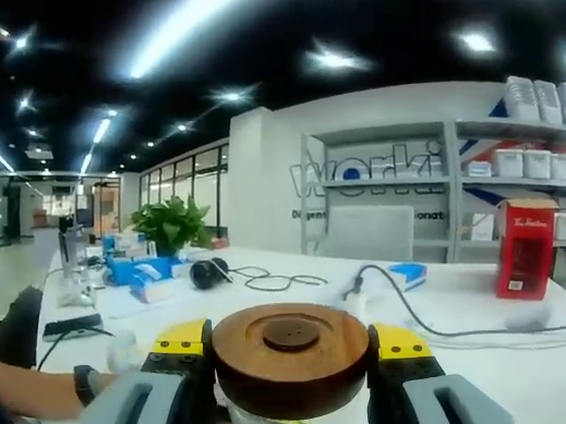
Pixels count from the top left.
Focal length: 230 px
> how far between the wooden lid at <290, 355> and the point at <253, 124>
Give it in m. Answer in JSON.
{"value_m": 3.60}
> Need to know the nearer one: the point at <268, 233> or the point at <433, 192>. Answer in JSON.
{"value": "point at <433, 192>"}
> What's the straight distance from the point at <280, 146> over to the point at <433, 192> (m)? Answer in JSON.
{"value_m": 2.20}
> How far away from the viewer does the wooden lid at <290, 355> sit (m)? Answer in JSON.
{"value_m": 0.08}
